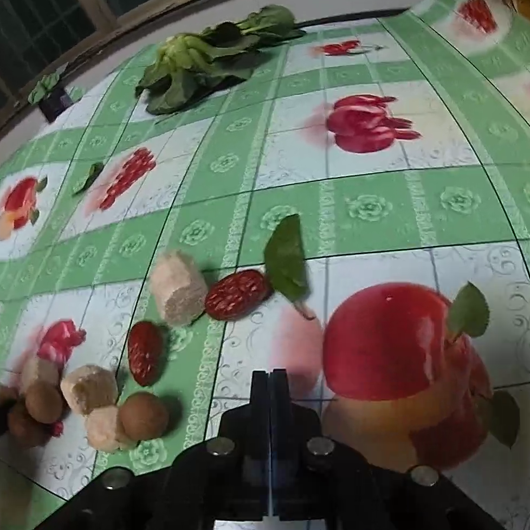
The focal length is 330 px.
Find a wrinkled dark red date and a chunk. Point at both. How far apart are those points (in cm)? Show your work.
Wrinkled dark red date: pixel (239, 293), depth ≈ 14.9 cm
Chunk: pixel (179, 288), depth ≈ 14.6 cm
Difference across the image ≈ 2.7 cm
Depth difference = 14.9 - 14.6 = 0.3 cm
Distance = √(difference across the image² + depth difference²) = √(2.7² + 0.3²) = 2.7 cm
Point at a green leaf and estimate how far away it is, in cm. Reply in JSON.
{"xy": [468, 312], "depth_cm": 11.7}
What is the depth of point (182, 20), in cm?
86.2
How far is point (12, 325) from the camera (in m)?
0.227
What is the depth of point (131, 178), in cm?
27.1
